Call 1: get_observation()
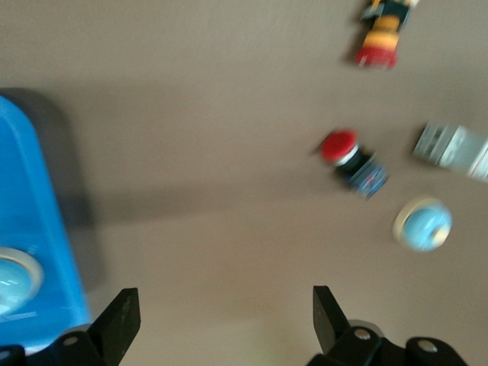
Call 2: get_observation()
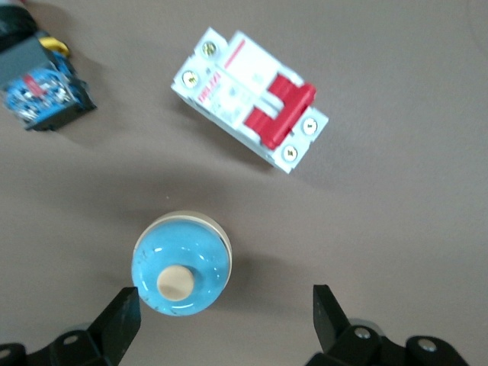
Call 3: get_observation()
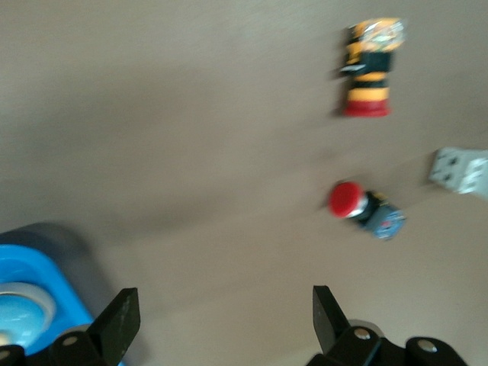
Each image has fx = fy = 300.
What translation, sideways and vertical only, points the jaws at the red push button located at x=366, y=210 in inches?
right: 5.3 inches, then up: 0.7 inches
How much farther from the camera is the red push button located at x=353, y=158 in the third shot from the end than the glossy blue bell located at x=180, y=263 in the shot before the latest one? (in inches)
5.7 inches
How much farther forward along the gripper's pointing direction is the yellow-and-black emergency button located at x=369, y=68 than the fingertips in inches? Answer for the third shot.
3.7 inches
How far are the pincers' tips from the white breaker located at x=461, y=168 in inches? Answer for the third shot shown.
10.7 inches
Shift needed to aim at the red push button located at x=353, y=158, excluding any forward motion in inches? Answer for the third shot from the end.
right: 4.9 inches, then up: 2.7 inches
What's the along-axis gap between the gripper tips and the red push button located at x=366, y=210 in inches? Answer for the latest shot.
5.3 inches
